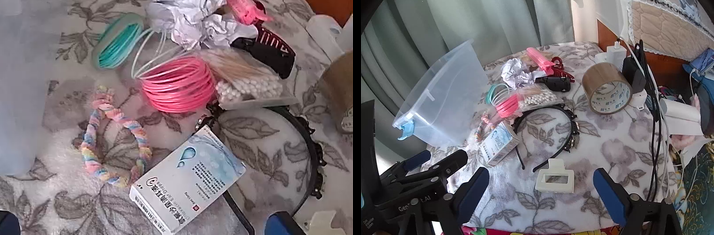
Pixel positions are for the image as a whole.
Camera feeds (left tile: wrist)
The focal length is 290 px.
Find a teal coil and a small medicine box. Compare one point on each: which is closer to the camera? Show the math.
Teal coil: pixel (119, 43), depth ≈ 25.5 cm
Small medicine box: pixel (188, 182), depth ≈ 19.2 cm
Compare the depths: 19.2 < 25.5
Closer to the camera: small medicine box
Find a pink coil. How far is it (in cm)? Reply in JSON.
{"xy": [179, 85], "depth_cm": 23.6}
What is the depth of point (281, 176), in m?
0.231
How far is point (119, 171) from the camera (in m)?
0.227
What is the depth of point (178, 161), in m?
0.198
